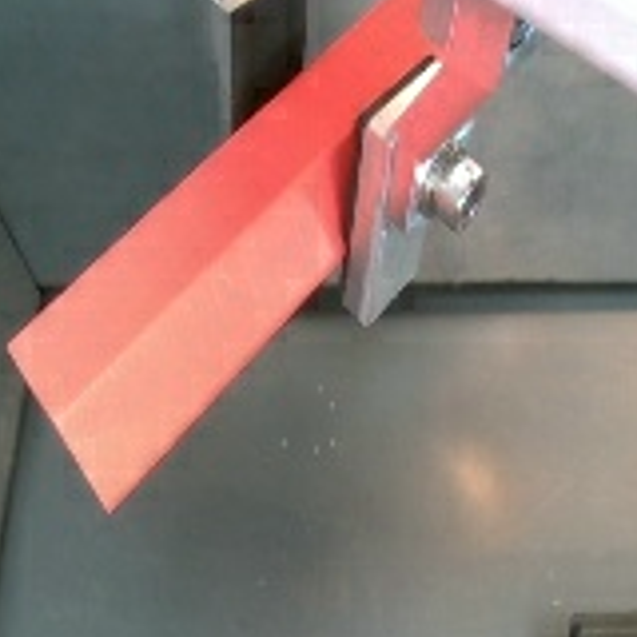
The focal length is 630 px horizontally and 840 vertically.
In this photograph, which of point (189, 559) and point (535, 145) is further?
point (535, 145)

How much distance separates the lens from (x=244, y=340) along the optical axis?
5.32 inches

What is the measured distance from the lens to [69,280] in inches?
10.80

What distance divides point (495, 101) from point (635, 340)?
106mm

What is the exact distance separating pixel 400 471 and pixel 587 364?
9.7 cm

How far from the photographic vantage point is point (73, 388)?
112 millimetres

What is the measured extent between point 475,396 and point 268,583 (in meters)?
0.11

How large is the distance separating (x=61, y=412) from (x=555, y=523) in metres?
0.21

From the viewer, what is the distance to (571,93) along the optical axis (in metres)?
0.28

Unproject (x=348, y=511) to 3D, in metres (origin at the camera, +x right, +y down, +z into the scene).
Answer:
(0.012, 0.059, 0.252)

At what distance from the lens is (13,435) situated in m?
0.24

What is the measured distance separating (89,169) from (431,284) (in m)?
0.16

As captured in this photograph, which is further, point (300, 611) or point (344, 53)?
point (300, 611)

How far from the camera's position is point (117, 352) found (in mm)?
116

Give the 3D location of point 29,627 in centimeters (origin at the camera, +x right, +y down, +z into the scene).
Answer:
(-10.8, 8.7, 22.2)

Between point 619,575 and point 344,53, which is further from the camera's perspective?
point 619,575

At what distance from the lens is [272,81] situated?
0.513 feet

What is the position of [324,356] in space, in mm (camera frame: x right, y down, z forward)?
(2, 13, 281)

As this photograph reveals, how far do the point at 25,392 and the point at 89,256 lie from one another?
0.172ft

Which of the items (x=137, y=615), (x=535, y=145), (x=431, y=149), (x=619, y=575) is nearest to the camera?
(x=431, y=149)

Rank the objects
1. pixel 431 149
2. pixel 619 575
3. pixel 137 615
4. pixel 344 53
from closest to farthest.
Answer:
1. pixel 431 149
2. pixel 344 53
3. pixel 137 615
4. pixel 619 575

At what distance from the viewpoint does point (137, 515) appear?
0.24 metres

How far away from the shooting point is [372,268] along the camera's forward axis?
141 mm
